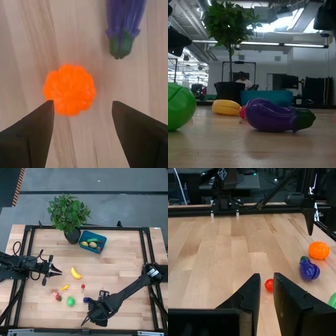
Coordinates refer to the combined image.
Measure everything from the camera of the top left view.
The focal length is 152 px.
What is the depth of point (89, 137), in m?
0.185
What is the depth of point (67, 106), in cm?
13.6
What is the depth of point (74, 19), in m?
0.154
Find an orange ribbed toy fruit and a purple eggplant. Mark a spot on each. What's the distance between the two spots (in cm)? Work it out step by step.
Orange ribbed toy fruit: at (69, 88), depth ≈ 13.4 cm
Purple eggplant: at (125, 23), depth ≈ 12.7 cm
Offset in the image plane ≈ 7.3 cm
Depth offset = 13.4 − 12.7 = 0.7 cm
Distance = √(offset in the image plane² + depth offset²) = √(7.3² + 0.7²) = 7.3 cm
